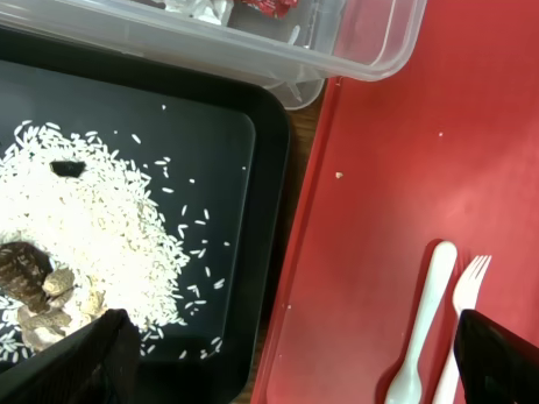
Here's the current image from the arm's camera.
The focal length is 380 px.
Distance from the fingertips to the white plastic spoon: 25.3cm.
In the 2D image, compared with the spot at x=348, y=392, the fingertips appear higher.
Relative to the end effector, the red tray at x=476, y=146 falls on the right.
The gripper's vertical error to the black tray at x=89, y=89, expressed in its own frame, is 3.5cm up.
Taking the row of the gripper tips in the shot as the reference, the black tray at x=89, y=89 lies above it.
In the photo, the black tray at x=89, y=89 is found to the left of the gripper.
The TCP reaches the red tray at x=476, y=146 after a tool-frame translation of 14.2cm right, 2.4cm down and 21.5cm forward.
